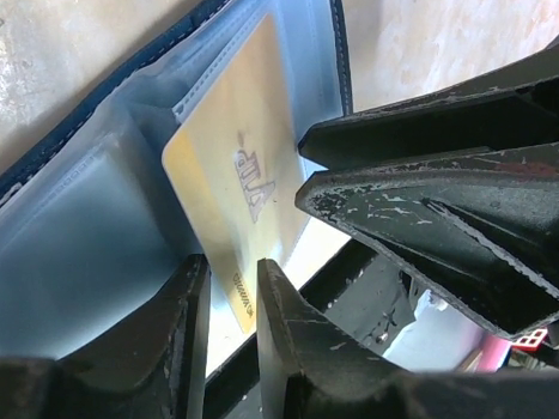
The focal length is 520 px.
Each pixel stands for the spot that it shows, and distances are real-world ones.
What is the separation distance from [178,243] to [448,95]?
92 millimetres

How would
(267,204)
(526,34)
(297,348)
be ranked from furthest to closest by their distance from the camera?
(526,34), (267,204), (297,348)

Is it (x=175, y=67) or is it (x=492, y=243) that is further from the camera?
(x=492, y=243)

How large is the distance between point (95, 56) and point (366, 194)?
3.13 inches

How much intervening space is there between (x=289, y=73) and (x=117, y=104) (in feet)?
0.192

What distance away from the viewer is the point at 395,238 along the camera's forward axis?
0.526 feet

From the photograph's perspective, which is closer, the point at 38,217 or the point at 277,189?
the point at 38,217

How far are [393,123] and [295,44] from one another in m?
0.039

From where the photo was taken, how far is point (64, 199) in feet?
0.356

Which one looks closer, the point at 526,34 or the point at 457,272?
the point at 457,272

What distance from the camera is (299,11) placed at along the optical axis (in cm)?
15.0

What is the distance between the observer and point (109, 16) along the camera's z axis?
106 millimetres

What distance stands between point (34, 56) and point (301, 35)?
81mm

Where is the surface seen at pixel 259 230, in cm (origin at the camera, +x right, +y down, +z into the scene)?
(-0.7, 0.6, 16.0)

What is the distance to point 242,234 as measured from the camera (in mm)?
152

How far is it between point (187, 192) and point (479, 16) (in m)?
0.226

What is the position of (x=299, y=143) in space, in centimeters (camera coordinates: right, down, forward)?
(0.6, -2.2, 17.2)

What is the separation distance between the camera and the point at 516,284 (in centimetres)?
16.8

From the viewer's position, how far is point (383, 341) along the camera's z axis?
0.353 meters

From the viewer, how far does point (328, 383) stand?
0.216ft

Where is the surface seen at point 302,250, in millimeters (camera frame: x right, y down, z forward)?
(9, 18, 227)

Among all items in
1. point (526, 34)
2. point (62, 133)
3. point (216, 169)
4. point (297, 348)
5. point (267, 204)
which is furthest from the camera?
point (526, 34)

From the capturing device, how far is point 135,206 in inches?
4.92
